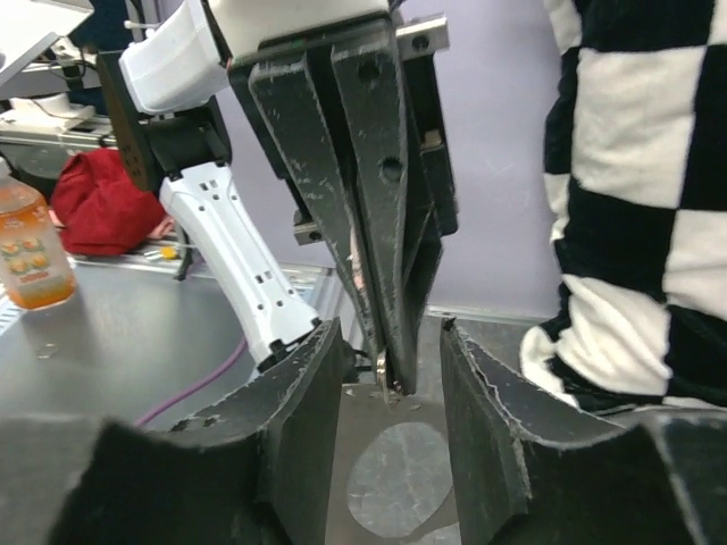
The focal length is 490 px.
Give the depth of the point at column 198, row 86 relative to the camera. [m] About 0.387m.
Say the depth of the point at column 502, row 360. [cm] About 65.5cm.
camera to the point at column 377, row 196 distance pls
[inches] About 6.8in.
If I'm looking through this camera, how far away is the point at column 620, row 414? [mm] About 576mm.
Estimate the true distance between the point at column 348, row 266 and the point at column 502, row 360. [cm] About 53.1cm.
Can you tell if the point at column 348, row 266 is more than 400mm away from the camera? No.
